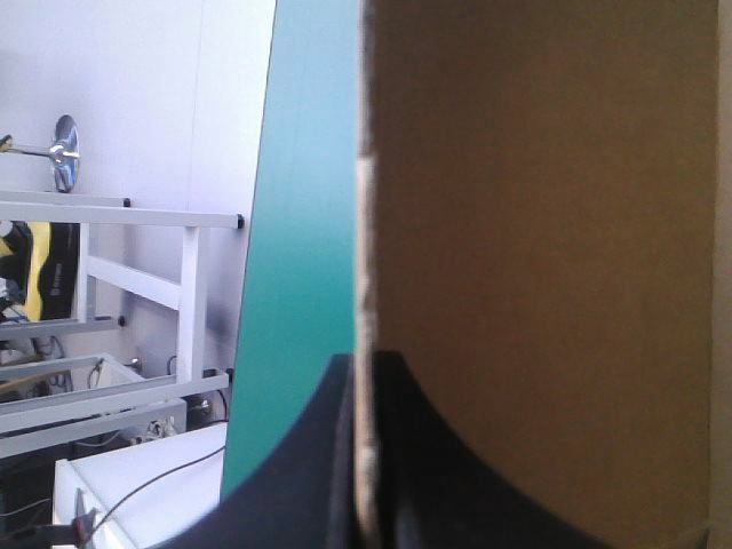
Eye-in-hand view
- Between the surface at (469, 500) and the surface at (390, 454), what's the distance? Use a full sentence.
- From the surface at (469, 500) to the surface at (390, 454) it is 1.6 centimetres.
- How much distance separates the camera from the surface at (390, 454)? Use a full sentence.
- In this image, the depth of the surface at (390, 454) is roughly 8.0 centimetres.
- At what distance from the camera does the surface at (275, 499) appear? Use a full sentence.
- In this image, the depth of the surface at (275, 499) is roughly 6.8 centimetres.
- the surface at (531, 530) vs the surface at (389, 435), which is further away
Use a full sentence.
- Between the surface at (531, 530) and the surface at (389, 435), the object deeper in the scene is the surface at (389, 435).
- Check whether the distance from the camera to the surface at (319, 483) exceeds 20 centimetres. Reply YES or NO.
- NO
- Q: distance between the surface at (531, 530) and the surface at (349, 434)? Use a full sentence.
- The surface at (531, 530) and the surface at (349, 434) are 3.2 centimetres apart.
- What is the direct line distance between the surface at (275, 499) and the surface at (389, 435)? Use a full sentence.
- The vector from the surface at (275, 499) to the surface at (389, 435) has a length of 2.2 centimetres.
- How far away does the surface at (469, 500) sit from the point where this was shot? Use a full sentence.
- The surface at (469, 500) has a depth from the camera of 6.7 centimetres.
